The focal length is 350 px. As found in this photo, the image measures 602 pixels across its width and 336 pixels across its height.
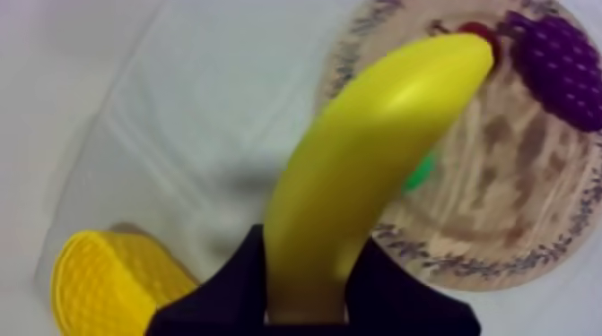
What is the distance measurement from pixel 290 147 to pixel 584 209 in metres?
0.322

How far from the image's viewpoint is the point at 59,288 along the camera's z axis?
12.97 inches

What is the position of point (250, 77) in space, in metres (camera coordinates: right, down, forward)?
(-0.054, -0.098, 0.364)

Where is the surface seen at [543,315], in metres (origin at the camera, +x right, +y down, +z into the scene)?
(0.265, 0.162, 0.285)

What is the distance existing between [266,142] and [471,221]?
0.226m

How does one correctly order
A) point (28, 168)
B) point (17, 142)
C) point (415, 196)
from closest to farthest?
point (415, 196)
point (17, 142)
point (28, 168)

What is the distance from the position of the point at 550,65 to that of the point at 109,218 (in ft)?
1.846

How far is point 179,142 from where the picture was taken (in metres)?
0.393

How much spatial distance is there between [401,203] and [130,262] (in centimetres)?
27.2

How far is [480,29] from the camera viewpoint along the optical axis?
0.258 metres

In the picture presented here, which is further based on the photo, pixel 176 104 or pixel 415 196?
pixel 176 104

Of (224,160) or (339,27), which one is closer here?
(339,27)

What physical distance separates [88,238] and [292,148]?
0.781 ft

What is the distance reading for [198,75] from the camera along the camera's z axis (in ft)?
1.249

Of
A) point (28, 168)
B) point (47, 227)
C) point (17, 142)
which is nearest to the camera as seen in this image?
point (17, 142)

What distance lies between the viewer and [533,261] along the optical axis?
0.286 meters

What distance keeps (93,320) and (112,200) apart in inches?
6.80

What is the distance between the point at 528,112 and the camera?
28.9 centimetres

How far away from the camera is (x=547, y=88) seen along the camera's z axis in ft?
0.849

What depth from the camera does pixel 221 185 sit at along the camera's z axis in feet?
1.251

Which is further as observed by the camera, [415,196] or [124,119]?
[124,119]

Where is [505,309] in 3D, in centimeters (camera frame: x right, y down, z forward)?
(21.7, 15.0, 29.9)

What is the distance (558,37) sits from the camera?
22.9 centimetres
